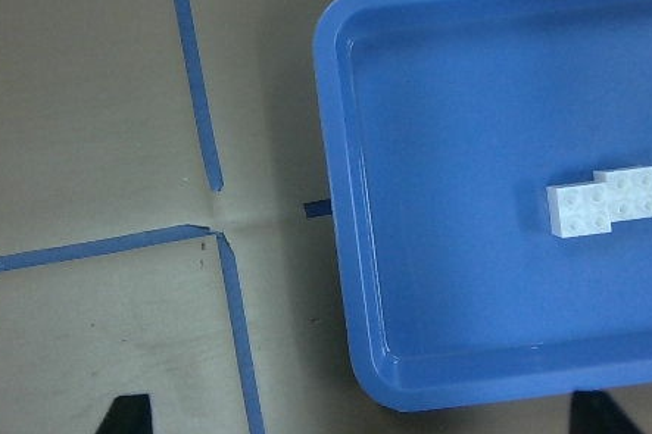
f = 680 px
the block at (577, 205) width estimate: 3 cm
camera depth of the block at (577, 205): 43 cm
